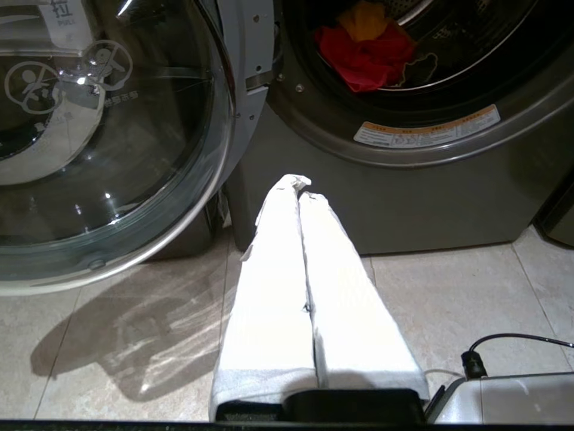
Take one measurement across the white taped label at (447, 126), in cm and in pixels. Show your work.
Actual span ≈ 23.5 cm
Edges: (354, 139), (499, 120)
Span in the image = √((499 - 354)² + (139 - 120)²) = 146 px
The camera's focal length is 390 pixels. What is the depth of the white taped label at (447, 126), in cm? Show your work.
Distance = focal length · actual span / span in the image = 390 · 23.5 / 146 = 62.8 cm
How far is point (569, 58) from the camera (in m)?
0.568
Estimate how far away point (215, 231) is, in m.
0.900
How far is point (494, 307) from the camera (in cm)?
78.6
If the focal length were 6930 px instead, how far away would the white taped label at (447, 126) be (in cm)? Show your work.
Distance = focal length · actual span / span in the image = 6930 · 23.5 / 146 = 1115.4 cm
